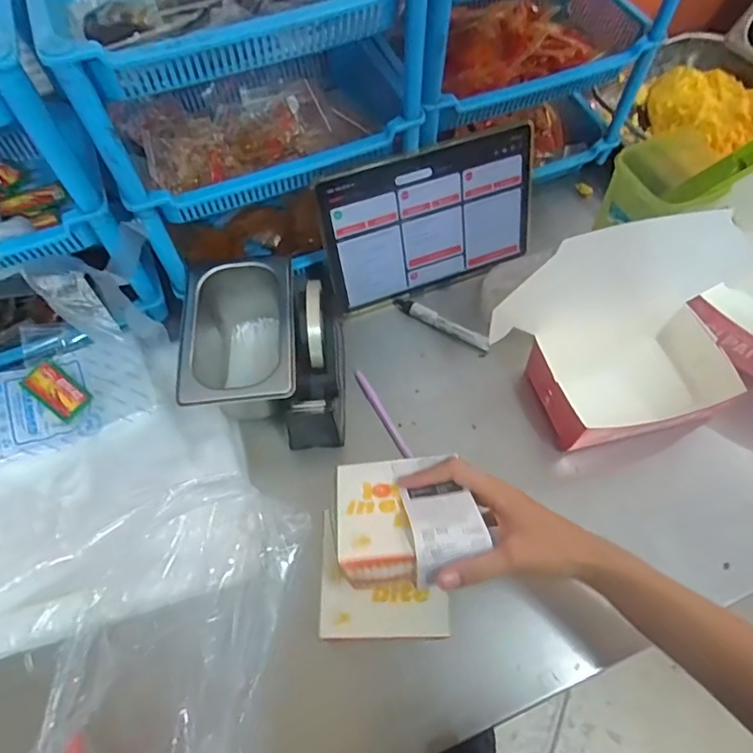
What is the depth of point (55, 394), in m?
0.562
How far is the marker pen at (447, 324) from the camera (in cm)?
63.8
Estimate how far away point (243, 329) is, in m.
0.534
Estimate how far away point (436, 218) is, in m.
0.612
